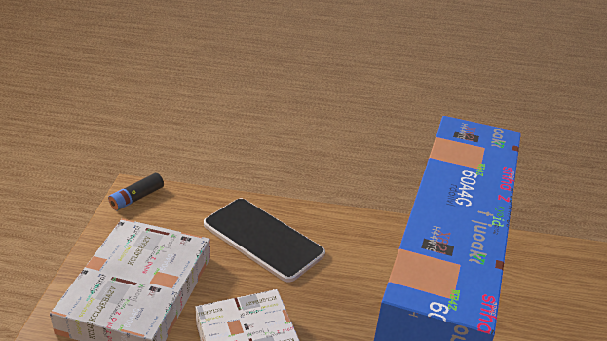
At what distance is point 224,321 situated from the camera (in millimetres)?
631

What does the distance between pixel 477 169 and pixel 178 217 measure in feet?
1.51

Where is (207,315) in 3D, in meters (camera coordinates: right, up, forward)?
(-0.094, -0.141, 0.635)

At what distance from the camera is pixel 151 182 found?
32.37 inches

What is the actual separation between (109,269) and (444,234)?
0.42m

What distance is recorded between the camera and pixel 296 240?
76.8 cm

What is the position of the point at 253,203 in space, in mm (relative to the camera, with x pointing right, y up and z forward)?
(-63, -42, 832)

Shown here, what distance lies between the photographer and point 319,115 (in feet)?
8.93

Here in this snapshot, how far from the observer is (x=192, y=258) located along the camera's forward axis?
698mm

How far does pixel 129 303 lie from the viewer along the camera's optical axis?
0.64 m

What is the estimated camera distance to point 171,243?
0.71 metres

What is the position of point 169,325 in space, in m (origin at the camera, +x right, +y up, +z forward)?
(-0.134, -0.155, 0.646)

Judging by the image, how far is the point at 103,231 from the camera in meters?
0.77

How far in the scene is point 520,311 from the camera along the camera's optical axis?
0.71 meters

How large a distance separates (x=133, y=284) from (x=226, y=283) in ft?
0.34
